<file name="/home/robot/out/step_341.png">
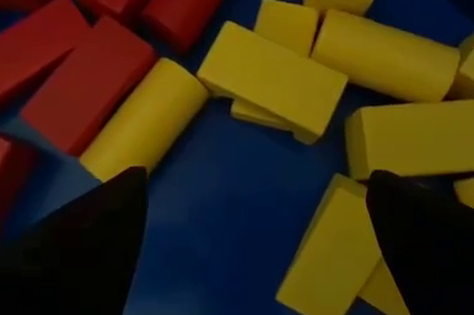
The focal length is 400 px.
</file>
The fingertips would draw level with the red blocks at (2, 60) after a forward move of 91 millimetres.
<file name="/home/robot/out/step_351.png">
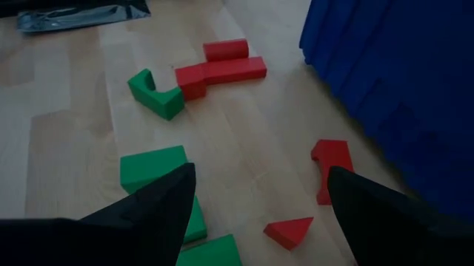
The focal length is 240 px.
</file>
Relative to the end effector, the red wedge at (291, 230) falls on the right.
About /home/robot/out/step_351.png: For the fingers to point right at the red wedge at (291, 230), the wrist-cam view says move down.
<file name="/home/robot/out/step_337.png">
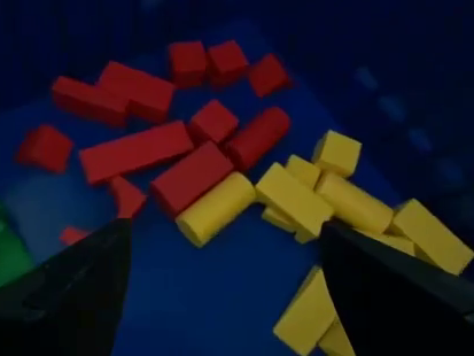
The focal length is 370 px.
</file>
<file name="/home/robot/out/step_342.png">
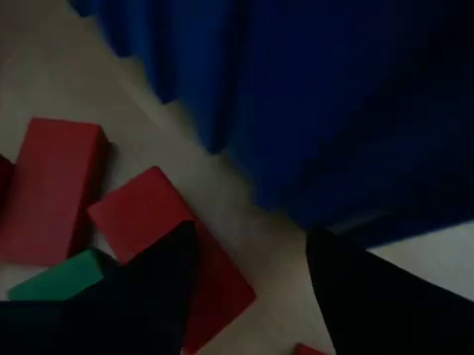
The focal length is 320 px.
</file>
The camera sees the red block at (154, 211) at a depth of 113 millimetres.
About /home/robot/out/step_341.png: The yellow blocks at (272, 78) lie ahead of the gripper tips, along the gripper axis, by 74 millimetres.
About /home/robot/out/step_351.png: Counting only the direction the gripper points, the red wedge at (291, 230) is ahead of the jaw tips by 64 millimetres.
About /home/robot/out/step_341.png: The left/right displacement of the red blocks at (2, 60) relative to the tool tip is 115 millimetres left.
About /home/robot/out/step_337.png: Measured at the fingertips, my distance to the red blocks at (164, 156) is 197 millimetres.
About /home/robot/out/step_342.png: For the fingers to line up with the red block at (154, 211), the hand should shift 35 millimetres left.
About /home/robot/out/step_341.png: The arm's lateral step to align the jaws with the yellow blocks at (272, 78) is 12 millimetres right.
